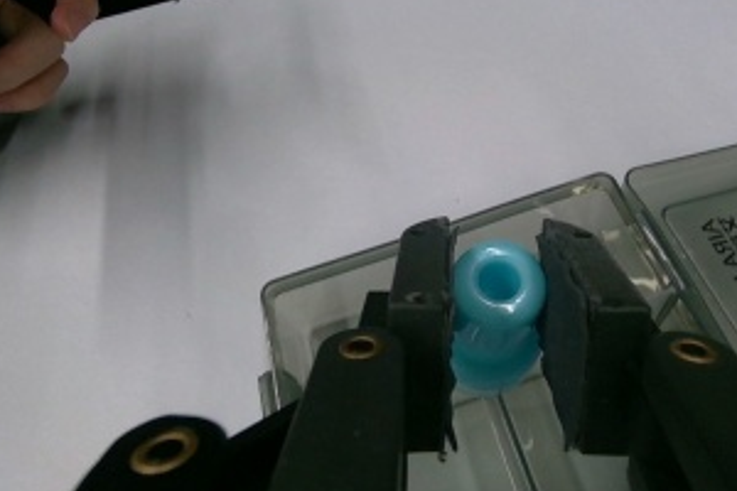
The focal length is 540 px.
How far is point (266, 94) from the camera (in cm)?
29.1
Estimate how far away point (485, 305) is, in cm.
9.2
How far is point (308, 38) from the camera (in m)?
0.311
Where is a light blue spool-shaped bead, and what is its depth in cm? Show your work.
Location: (497, 276)
Opposite edges: (498, 241), (498, 391)
Span in pixels = 391 − 241 = 150 px
True span ≈ 2.8 cm
Distance = focal length × true span / span in pixels = 540 × 2.8 / 150 = 10.1 cm
